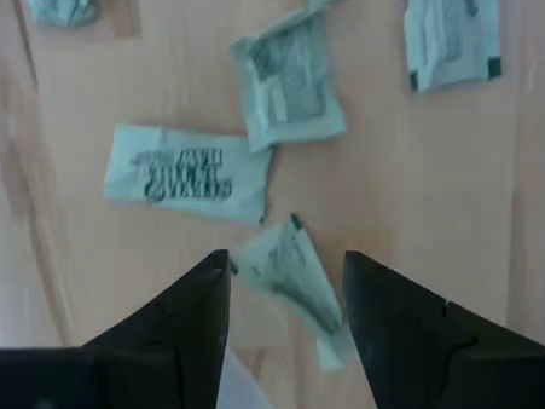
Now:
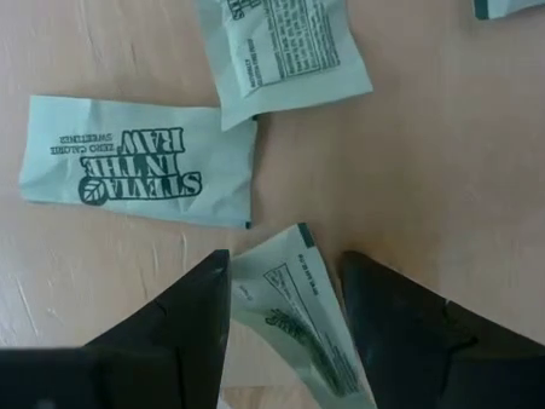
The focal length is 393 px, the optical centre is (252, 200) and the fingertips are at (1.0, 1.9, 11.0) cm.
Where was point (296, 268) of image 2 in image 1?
[290, 248]
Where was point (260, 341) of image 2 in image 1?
[265, 308]
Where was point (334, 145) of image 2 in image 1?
[322, 166]
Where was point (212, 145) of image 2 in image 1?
[241, 162]
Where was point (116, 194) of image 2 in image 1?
[171, 194]
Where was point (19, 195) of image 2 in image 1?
[101, 194]
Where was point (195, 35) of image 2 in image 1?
[233, 89]
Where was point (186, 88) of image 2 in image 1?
[225, 124]
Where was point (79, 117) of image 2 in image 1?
[151, 140]
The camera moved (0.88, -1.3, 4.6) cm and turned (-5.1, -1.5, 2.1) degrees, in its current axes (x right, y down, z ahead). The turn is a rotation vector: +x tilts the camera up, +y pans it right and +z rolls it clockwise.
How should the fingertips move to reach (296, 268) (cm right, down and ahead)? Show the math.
In image 1: (290, 248)
Lens distortion: small
With the camera's turn undone = (290, 248) rotated by (5.1, 1.5, -2.1) degrees = (301, 211)
Shift in y = 211 - 268 = -57 px
Pixels from centre = 211 - 200 = 11 px
Depth = (focal length · move down - pixels from centre · move ahead) / shift = (393 · (-1.3) - 11 · 4.6) / (-57) = (-510.9 - 50.6) / (-57) = -561.5 / (-57) = 9.9 cm
Right of the camera = (x - centre x) · depth / focal length = (296 - 252) · 9.9 / 393 = 1.1 cm
Down from the camera = (y - centre y) · depth / focal length = (268 - 200) · 9.9 / 393 = 1.7 cm
Offset = (right, down, depth) - fingertips = (1.1, 1.7, 9.9) - (1.0, 1.9, 11.0) = (0.1, -0.2, -1.1) cm
Would closing now pinch that exact spot? yes
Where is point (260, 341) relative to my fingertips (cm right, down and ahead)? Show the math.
In image 1: (265, 308)
Lens distortion: small
With the camera's turn undone = (265, 308) rotated by (5.1, 1.5, -2.1) degrees = (278, 271)
Shift in y = 271 - 341 = -70 px
Pixels from centre = 271 - 200 = 71 px
Depth = (focal length · move down - pixels from centre · move ahead) / shift = (393 · (-1.3) - 71 · 4.6) / (-70) = (-510.9 - 326.6) / (-70) = -837.5 / (-70) = 12.0 cm
Right of the camera = (x - centre x) · depth / focal length = (260 - 252) · 12.0 / 393 = 0.2 cm
Down from the camera = (y - centre y) · depth / focal length = (341 - 200) · 12.0 / 393 = 4.3 cm
Offset = (right, down, depth) - fingertips = (0.2, 4.3, 12.0) - (1.0, 1.9, 11.0) = (-0.8, 2.4, 1.0) cm
Would closing now pinch that exact spot? no
